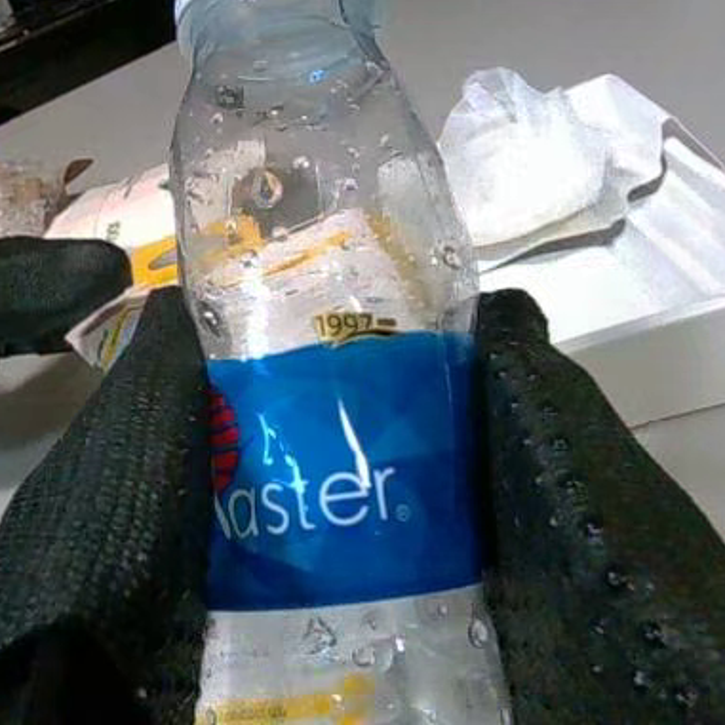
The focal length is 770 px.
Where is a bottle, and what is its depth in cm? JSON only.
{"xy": [324, 438], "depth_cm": 7.2}
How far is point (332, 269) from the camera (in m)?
0.081
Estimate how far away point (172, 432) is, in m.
0.069
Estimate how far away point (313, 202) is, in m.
0.086
